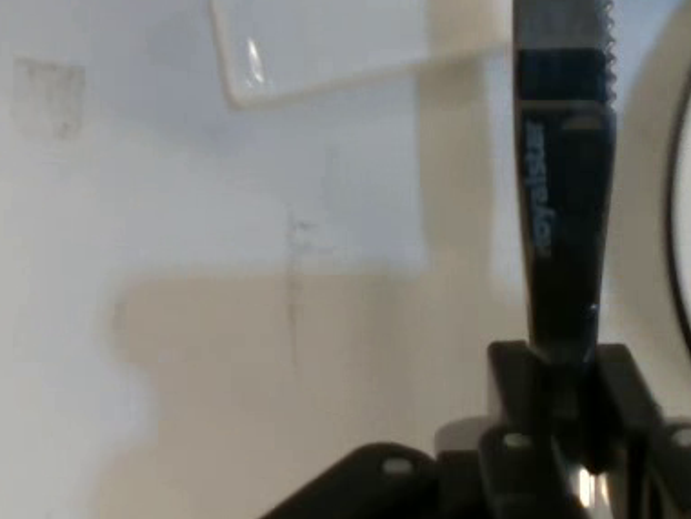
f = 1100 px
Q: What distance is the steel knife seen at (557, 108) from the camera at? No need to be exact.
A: 154 millimeters.
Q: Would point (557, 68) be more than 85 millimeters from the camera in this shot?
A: Yes.
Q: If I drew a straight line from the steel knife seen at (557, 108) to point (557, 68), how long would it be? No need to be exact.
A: 6 millimeters.
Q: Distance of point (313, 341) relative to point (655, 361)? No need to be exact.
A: 84 millimeters.
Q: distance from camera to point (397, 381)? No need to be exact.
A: 277 millimeters.
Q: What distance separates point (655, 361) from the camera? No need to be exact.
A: 266 millimeters.
